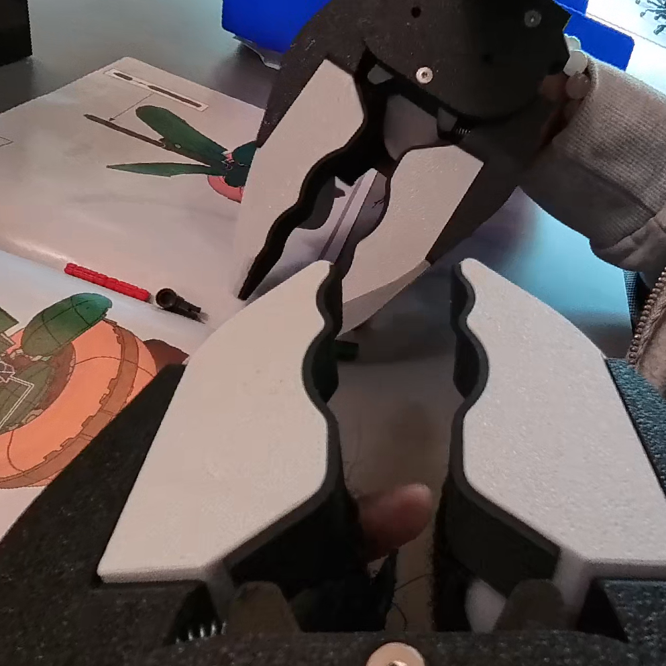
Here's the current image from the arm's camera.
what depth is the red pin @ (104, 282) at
22 cm
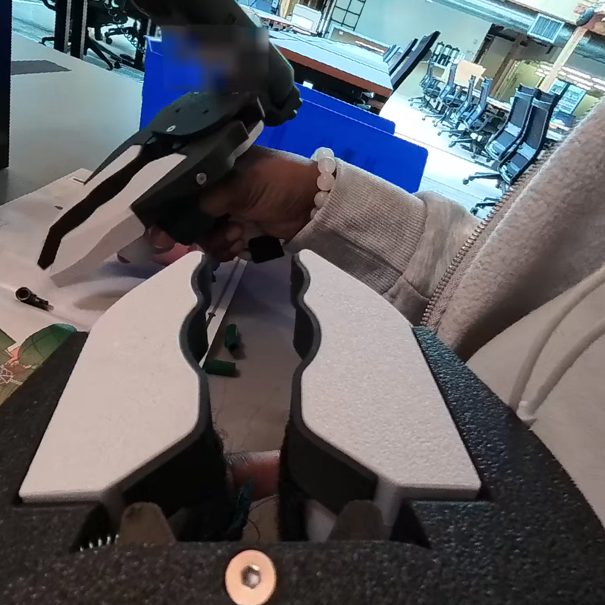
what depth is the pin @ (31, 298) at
21 cm
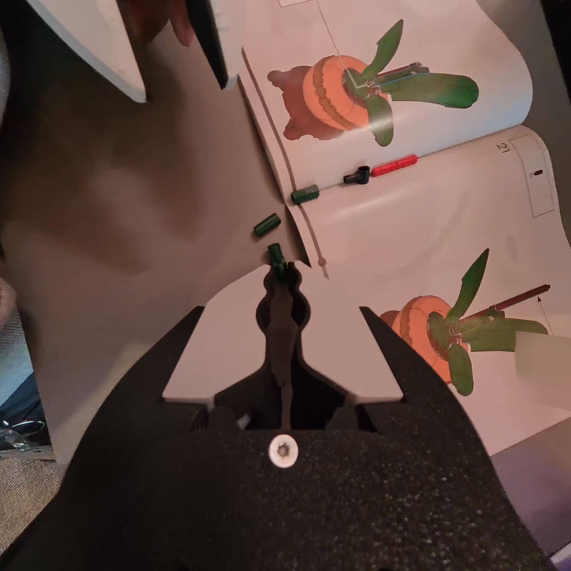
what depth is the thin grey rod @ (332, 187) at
15 cm
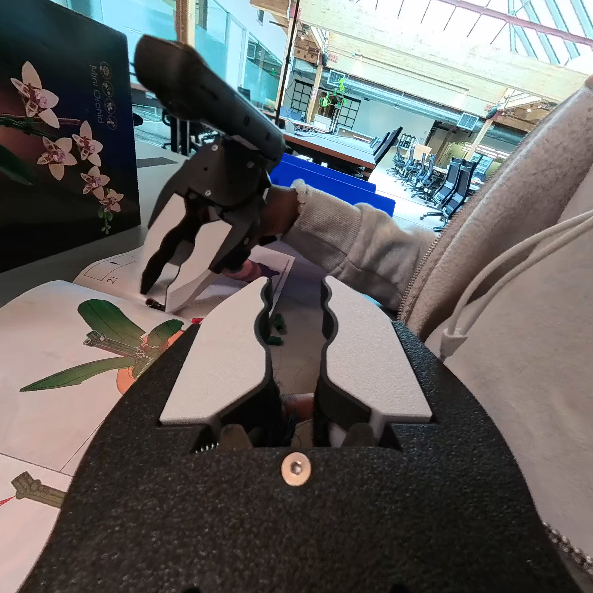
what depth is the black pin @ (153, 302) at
22 cm
